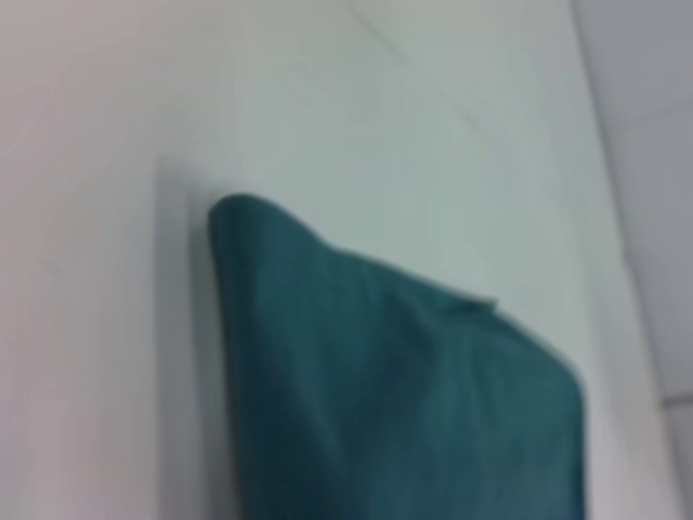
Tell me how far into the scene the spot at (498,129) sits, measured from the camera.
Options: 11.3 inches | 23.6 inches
23.6 inches
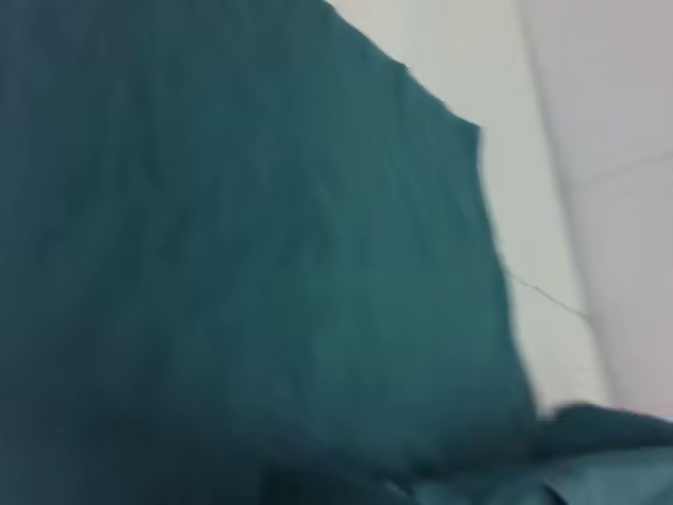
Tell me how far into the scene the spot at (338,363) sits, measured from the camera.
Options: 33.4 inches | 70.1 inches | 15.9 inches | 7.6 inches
15.9 inches
